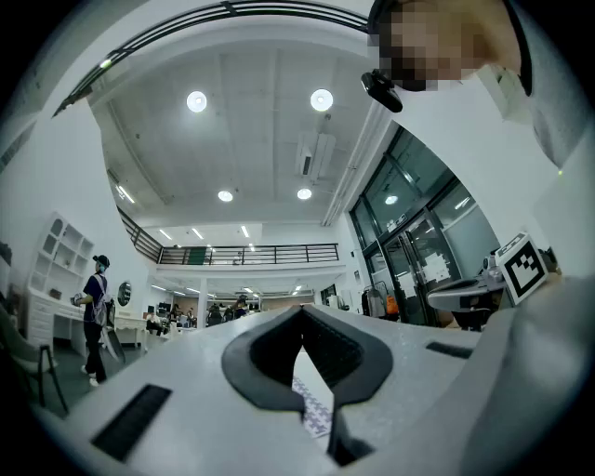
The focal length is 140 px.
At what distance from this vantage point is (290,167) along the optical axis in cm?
426.2

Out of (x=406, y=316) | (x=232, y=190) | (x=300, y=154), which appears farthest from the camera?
(x=232, y=190)

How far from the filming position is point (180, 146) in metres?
3.052

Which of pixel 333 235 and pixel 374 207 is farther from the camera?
pixel 333 235

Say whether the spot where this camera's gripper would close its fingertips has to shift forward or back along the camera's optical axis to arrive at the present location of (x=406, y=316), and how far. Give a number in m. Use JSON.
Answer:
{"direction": "forward", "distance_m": 2.475}

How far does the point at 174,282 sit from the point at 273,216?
5028mm

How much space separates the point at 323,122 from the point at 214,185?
162.11 inches

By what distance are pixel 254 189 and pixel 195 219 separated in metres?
2.635

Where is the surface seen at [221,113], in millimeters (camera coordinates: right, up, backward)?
(-1964, 3140, -2656)

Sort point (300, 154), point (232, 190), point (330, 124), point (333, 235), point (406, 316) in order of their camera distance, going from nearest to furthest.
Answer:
point (406, 316)
point (330, 124)
point (300, 154)
point (232, 190)
point (333, 235)

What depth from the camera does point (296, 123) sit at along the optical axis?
310.9 centimetres

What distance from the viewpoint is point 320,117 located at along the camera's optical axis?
299.6 cm

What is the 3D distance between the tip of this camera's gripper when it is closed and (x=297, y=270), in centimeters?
492.1

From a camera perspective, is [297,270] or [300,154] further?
[297,270]

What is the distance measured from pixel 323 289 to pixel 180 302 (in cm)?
634.6

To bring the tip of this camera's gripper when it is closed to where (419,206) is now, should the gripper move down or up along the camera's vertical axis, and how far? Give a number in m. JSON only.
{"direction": "up", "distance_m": 0.676}

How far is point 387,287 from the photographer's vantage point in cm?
333.0

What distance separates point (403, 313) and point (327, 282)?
11.325ft

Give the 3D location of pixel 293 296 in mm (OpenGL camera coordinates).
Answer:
(-226, -2768, -6132)

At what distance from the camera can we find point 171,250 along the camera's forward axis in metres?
4.699

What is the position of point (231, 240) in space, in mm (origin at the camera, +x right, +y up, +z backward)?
(-2675, -179, -5275)

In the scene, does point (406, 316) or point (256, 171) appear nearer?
point (406, 316)

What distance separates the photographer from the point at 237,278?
4.482 m

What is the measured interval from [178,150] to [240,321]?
17.912 ft

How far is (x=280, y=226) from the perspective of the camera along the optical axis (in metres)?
5.791

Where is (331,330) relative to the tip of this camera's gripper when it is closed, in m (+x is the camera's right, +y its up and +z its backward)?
(0.011, -0.001, 0.040)

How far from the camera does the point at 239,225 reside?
5.468m
